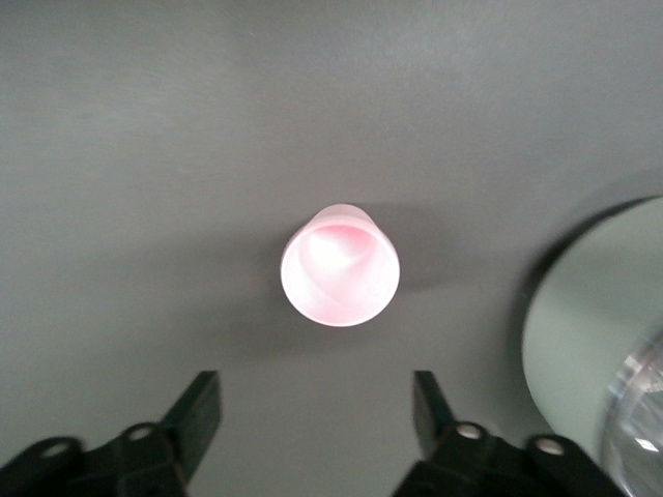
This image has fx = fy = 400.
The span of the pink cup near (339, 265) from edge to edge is 0.072 m.
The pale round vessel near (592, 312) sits 0.268 m from the camera.
